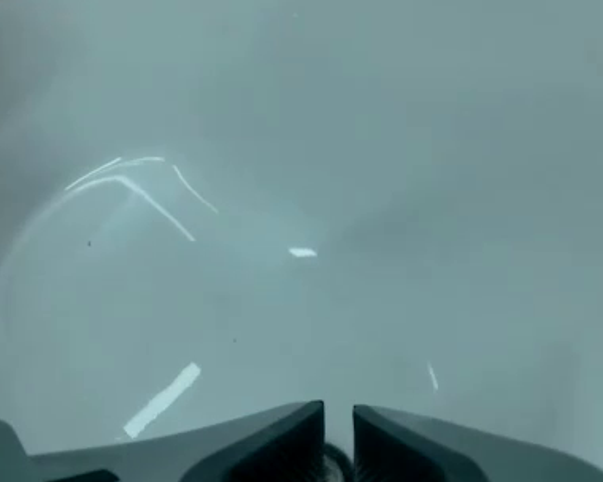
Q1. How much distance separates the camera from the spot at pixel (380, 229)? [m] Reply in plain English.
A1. In camera coordinates, the spot at pixel (380, 229) has a depth of 0.172 m.

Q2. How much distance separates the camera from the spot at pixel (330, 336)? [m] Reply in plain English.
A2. In camera coordinates, the spot at pixel (330, 336) has a depth of 0.167 m.

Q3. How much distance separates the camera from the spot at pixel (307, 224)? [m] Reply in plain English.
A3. In camera coordinates, the spot at pixel (307, 224) has a depth of 0.209 m.

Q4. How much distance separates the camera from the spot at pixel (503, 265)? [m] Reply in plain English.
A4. In camera coordinates, the spot at pixel (503, 265) has a depth of 0.113 m.

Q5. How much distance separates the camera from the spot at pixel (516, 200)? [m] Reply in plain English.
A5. In camera coordinates, the spot at pixel (516, 200) has a depth of 0.110 m.

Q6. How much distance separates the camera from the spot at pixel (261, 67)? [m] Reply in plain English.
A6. In camera coordinates, the spot at pixel (261, 67) has a depth of 0.214 m.

